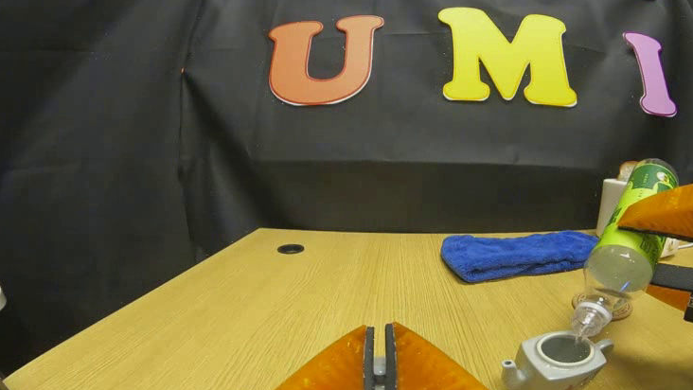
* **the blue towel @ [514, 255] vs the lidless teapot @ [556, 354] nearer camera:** the lidless teapot
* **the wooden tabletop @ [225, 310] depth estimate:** 0.32 metres
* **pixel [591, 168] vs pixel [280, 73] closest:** pixel [591, 168]
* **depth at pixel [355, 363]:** 0.11 metres
